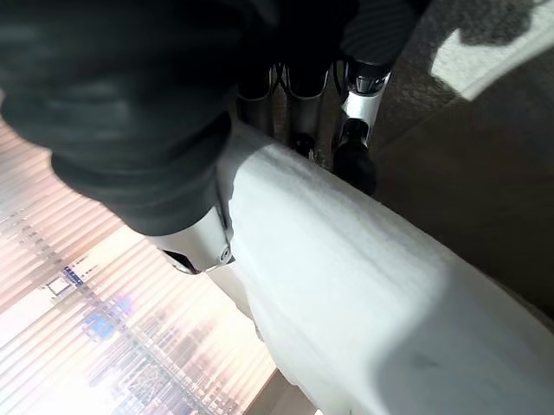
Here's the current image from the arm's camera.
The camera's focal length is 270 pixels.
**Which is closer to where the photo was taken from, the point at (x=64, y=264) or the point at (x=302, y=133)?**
the point at (x=302, y=133)

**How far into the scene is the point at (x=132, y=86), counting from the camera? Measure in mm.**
about 47 millimetres

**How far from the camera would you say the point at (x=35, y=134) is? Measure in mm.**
about 53 millimetres

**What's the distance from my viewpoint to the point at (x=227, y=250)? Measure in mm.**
about 89 millimetres

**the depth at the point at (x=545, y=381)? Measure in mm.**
about 62 millimetres

